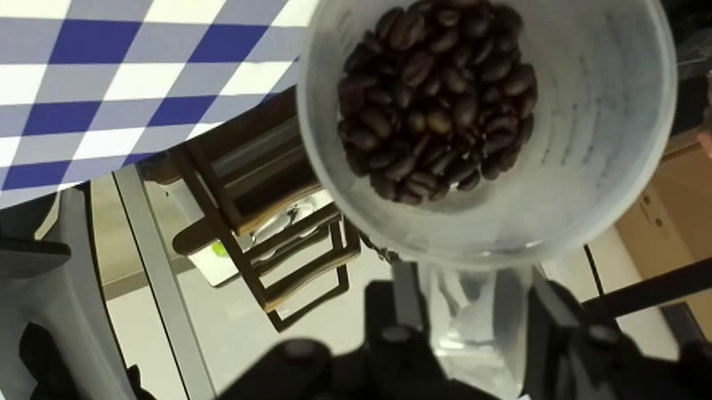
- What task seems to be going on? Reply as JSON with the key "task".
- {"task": "holding or moving a clear container of coffee beans, perhaps to pour them"}
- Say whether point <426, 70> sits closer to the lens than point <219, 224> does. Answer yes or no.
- Yes
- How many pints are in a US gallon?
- There are 8 US pints in a US gallon.
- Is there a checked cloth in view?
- Yes, there is.
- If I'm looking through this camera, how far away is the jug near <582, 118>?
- 7.2 inches
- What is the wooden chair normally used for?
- Sitting on
